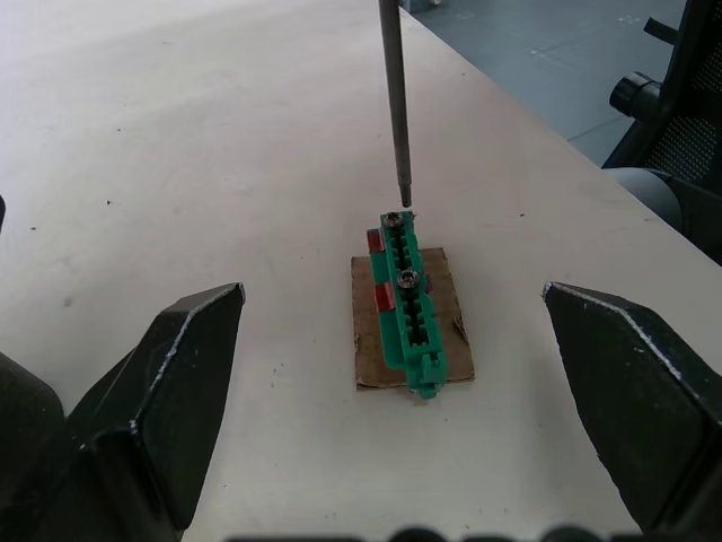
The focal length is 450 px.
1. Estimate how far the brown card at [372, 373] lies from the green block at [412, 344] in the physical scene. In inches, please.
0.6
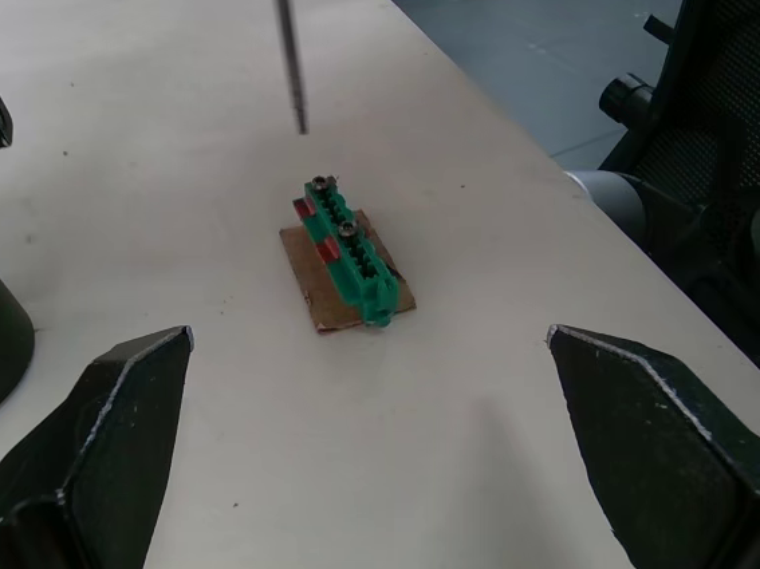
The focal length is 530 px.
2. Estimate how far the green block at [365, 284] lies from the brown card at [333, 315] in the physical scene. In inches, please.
0.6
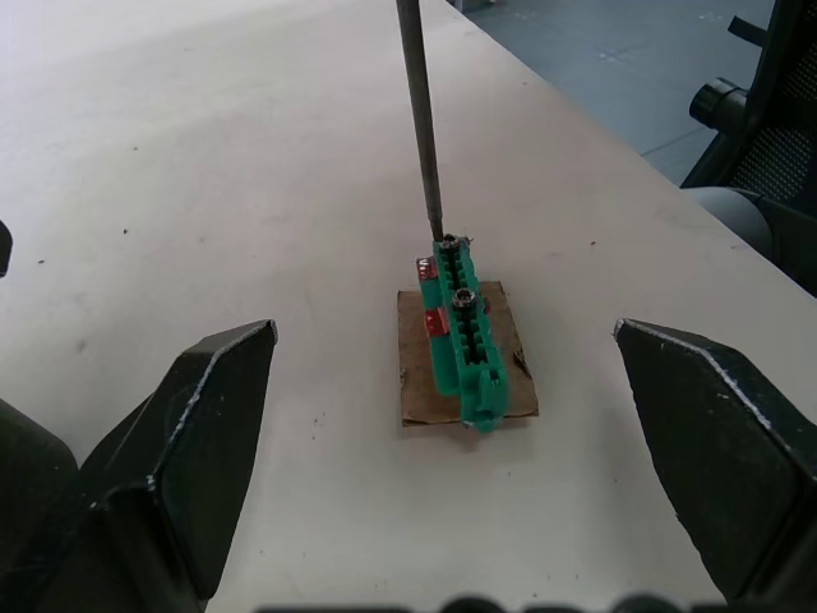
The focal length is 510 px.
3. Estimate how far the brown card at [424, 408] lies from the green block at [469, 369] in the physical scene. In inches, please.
0.7
